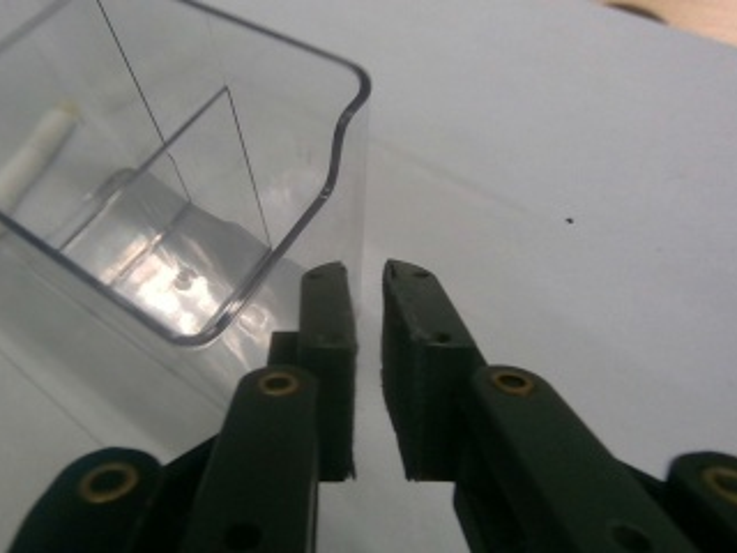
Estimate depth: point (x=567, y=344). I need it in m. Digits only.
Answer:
0.18
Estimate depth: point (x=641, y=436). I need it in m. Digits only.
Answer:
0.17
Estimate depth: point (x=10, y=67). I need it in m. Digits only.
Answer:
0.11
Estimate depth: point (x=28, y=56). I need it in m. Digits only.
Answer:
0.11
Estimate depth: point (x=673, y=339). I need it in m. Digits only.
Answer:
0.18
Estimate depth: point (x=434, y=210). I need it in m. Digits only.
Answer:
0.21
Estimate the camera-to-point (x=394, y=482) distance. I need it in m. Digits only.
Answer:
0.16
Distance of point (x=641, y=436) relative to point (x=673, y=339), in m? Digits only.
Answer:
0.04
